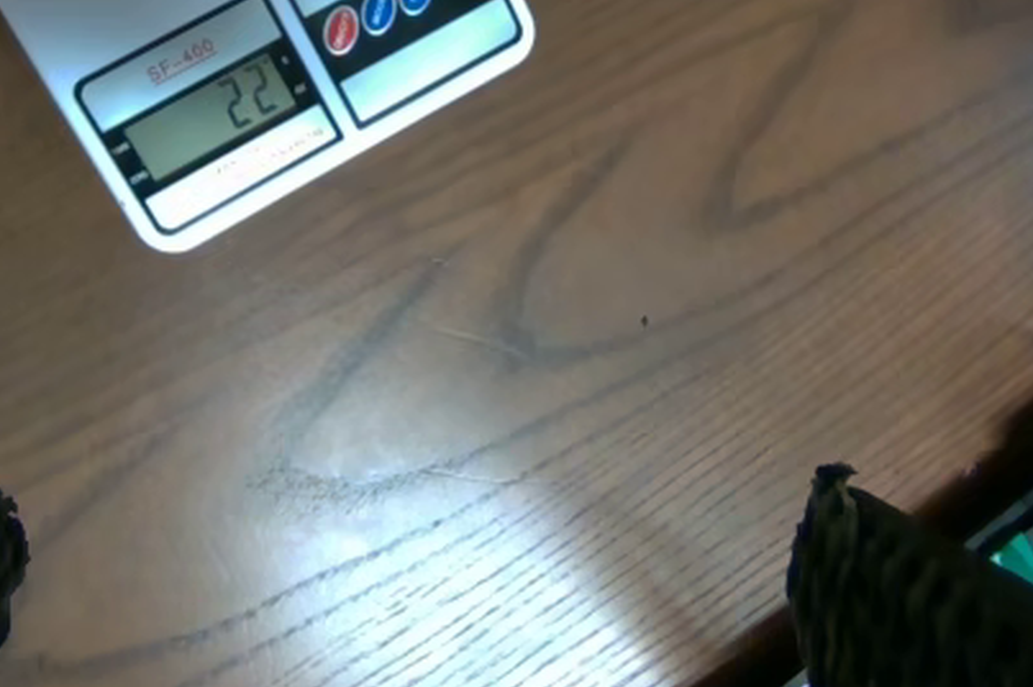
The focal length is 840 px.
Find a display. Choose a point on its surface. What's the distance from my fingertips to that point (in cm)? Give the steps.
Where the fingertips would meet: pixel (406, 533), depth ~ 9.5 cm
Display: pixel (244, 98), depth ~ 27.0 cm
Forward = object depth - fingertip depth = 27.0 - 9.5 = 17.5 cm
Right of the fingertips ~ -5.4 cm
Down from the fingertips ~ -7.9 cm
Distance = sqrt(forward**2 + right**2 + down**2) = sqrt(17.5**2 + (-5.4)**2 + (-7.9)**2) = 19.9 cm
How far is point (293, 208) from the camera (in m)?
0.292
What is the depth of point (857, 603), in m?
0.087
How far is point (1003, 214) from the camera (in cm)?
34.9
